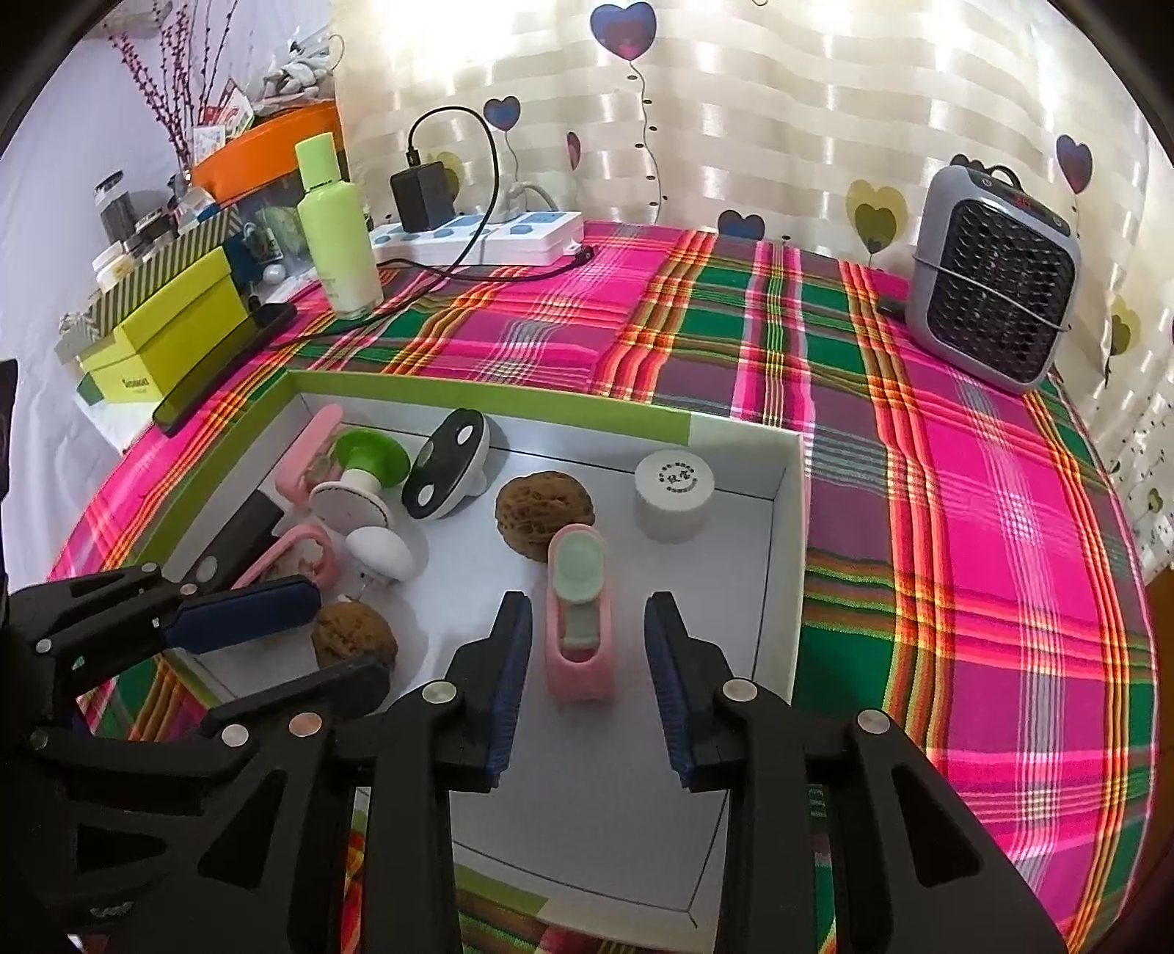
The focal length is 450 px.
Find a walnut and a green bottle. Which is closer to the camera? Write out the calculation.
Walnut: at (536, 505), depth ≈ 13.6 cm
Green bottle: at (332, 216), depth ≈ 24.0 cm
Comparison: 13.6 < 24.0
Closer: walnut
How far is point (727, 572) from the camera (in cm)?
14.2
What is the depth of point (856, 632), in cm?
12.3
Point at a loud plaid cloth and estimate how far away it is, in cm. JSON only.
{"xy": [931, 591], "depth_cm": 12.7}
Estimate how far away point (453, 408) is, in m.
0.174
